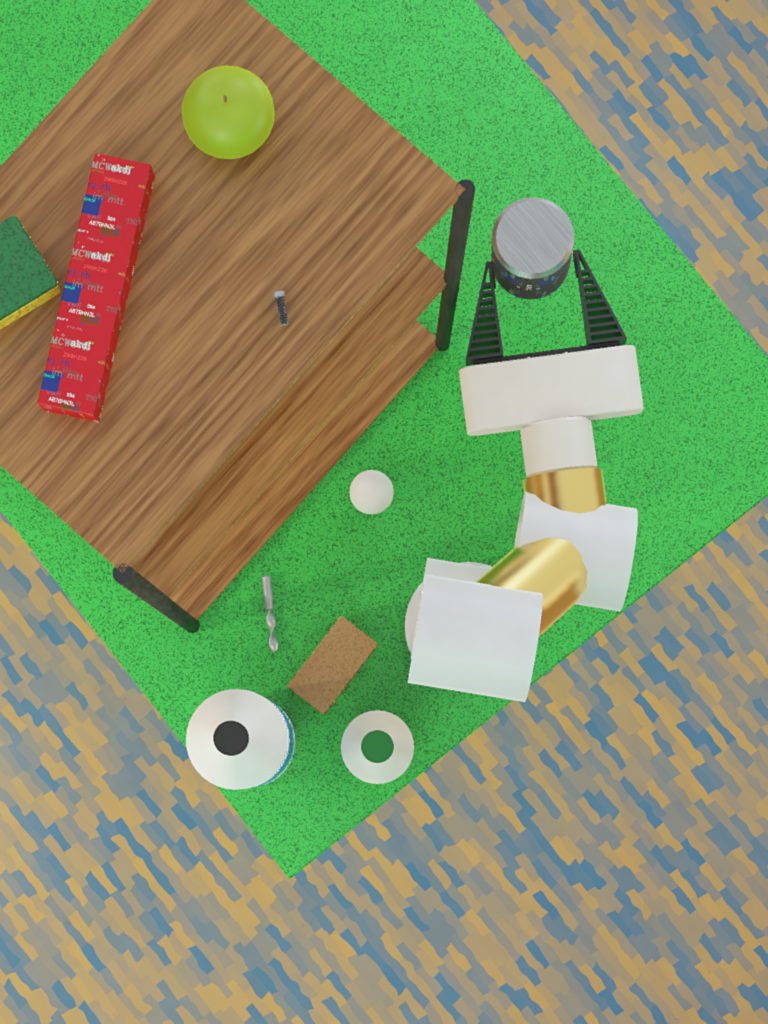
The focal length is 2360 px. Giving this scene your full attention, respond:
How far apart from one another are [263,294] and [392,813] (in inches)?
58.31

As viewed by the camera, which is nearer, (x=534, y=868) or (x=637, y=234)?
(x=637, y=234)

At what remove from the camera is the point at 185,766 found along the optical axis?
3089 millimetres

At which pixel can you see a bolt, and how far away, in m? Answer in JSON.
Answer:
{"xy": [281, 306], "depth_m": 1.704}

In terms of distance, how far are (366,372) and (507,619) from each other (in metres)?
0.24

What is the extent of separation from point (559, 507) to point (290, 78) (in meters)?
0.54

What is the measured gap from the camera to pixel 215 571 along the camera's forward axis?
2.32 metres

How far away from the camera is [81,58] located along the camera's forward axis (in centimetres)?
238.4

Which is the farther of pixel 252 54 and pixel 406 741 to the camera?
pixel 406 741

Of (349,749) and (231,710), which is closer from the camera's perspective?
(231,710)

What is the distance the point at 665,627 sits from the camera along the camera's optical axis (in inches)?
122.44

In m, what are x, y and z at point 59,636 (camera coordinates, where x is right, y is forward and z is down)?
(-0.427, 3.107, 0.164)

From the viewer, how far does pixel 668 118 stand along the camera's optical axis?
125.33 inches

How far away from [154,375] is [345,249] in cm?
16.6

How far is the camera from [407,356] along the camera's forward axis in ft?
7.69

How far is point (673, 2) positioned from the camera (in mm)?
3201

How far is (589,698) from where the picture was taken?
10.170 ft

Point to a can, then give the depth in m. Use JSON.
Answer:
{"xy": [532, 248], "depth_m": 2.113}

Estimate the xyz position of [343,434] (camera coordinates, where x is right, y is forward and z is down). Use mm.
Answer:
(-40, 2334, -77)
